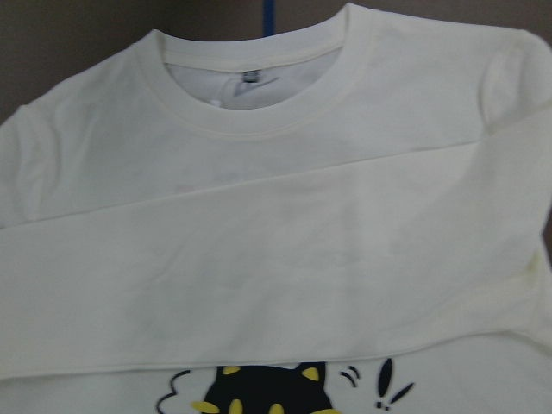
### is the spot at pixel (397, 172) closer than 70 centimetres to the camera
yes

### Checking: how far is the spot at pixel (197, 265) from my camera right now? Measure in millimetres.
About 313 millimetres.

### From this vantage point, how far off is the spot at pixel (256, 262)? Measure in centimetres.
I'd estimate 30.7 centimetres.

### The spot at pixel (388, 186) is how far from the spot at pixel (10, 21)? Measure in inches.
Roughly 14.8 inches.

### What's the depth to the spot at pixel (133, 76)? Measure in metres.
Approximately 0.347 metres.

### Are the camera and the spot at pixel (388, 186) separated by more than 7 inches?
yes

